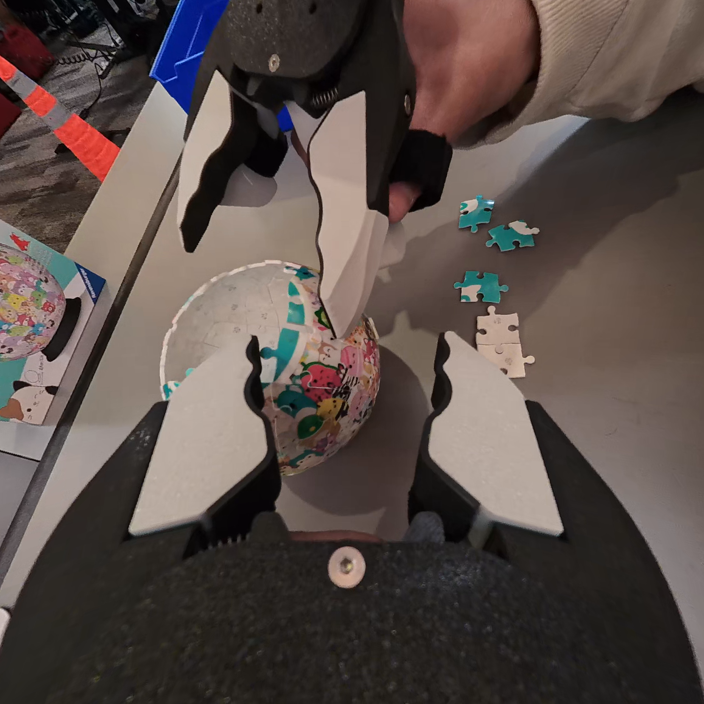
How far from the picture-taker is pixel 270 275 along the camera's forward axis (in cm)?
16.0

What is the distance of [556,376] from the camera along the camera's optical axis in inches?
8.24

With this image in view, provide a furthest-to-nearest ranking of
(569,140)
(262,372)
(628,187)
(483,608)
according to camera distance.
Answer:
(569,140), (628,187), (262,372), (483,608)

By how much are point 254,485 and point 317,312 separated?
0.090 meters

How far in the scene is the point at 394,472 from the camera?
0.217 metres

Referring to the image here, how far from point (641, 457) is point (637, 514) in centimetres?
3.2

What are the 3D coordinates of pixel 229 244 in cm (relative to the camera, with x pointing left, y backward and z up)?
(14.5, -35.8, 12.5)

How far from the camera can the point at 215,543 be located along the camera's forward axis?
6.3 centimetres

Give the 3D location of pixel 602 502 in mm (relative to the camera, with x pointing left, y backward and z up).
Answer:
(-51, -62, -31)

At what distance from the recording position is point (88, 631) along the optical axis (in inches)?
1.75

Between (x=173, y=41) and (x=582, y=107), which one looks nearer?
(x=582, y=107)

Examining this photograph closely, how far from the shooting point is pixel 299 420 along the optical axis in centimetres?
13.8

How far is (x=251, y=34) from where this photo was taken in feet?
0.419

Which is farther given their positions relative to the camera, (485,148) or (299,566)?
(485,148)

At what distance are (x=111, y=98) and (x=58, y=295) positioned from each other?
10.394 ft

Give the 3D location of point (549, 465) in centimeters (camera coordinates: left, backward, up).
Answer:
(-4.5, -6.9, -2.6)

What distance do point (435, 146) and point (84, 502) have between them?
0.533 feet

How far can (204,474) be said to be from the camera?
6.7cm

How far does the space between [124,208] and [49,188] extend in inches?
103.30

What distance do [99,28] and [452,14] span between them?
16.254 ft

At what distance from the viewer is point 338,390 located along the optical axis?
0.475ft

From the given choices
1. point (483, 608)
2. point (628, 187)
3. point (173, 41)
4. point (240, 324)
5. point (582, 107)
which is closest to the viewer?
point (483, 608)

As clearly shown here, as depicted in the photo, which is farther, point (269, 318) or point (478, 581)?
point (269, 318)
